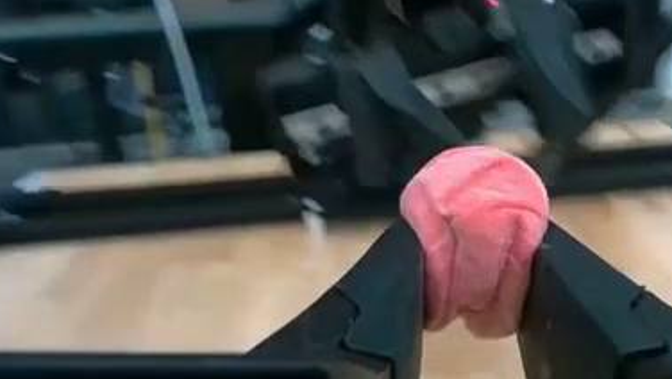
The direct distance between the point at (90,193) and the pink cloth at pixel (474,240) works out to 58.2 cm.
The direct distance between the point at (233,67) and the point at (419,190) works out to 75.3 cm.
The direct distance between the point at (317,270) and the point at (108,336) works out to 14.7 cm.
The direct distance between the point at (583,126) and the point at (199,167) works out to 49.6 cm.
The range from the camera to the pink cloth at pixel (474,240) is 8.6 cm.
The point at (317,270) appears at a camera distance of 45.6 cm.
Relative to the camera, the point at (583,126) sits at a depth of 22.1 cm.
The estimated depth of the point at (199,167) from the camera is 65.2 cm.
